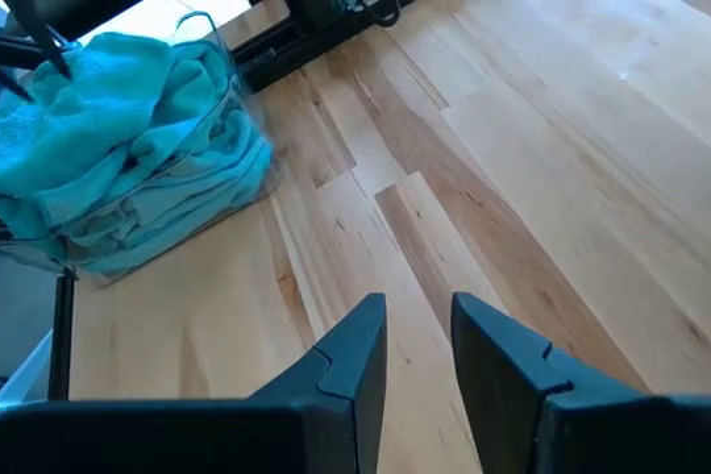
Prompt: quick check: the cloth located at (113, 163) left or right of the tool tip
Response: I'm going with left.

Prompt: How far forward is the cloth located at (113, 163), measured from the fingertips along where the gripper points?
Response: About 23.0 cm.

